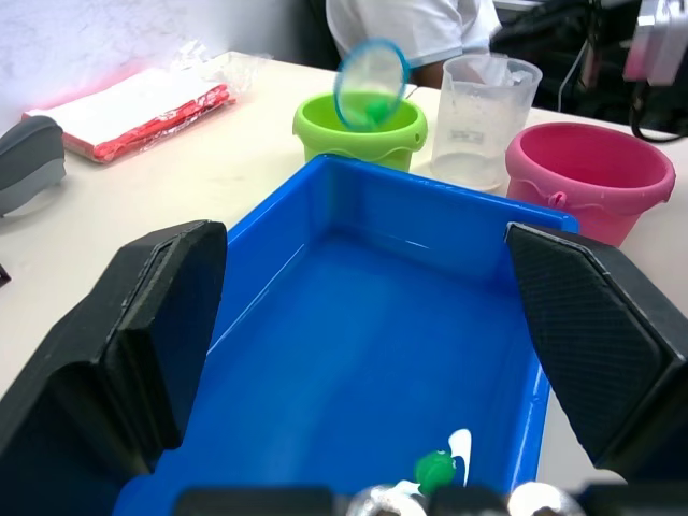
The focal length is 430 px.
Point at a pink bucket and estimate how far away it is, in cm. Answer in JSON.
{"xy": [598, 174], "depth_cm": 35.1}
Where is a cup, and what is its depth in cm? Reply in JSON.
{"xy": [488, 90], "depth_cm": 37.7}
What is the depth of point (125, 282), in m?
0.064
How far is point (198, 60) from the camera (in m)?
0.731
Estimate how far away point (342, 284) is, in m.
0.322
